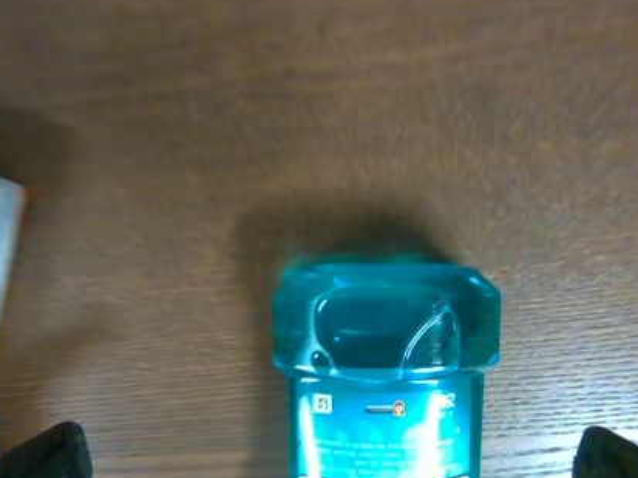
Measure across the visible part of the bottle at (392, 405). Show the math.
True span ≈ 6.6 cm
Edges: (288, 405), (481, 405)
Apparent span = 481 - 288 = 193 px
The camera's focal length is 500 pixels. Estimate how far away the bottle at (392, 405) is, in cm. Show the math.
Distance = focal length × true span / apparent span = 500 × 6.6 / 193 = 17.1 cm
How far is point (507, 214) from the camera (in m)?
0.19
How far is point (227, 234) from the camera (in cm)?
19.4
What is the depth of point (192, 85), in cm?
18.9
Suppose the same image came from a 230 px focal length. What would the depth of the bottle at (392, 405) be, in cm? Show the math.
Distance = focal length × true span / apparent span = 230 × 6.6 / 193 = 7.9 cm
